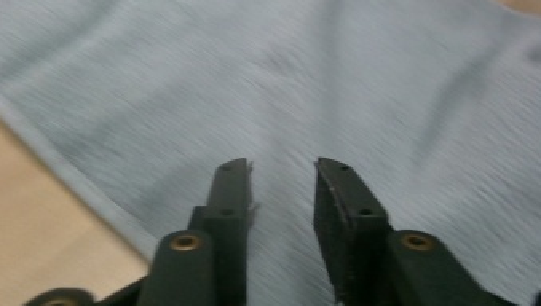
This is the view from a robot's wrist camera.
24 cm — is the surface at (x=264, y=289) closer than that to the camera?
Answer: Yep.
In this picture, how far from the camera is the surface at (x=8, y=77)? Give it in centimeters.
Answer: The depth is 15.6 cm.
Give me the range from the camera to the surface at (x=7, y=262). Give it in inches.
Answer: Its depth is about 4.6 in.
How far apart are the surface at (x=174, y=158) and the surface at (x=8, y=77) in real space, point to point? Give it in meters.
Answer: Looks like 0.088 m.
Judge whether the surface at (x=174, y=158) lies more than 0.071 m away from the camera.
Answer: Yep.
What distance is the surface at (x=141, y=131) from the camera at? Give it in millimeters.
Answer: Depth: 158 mm.
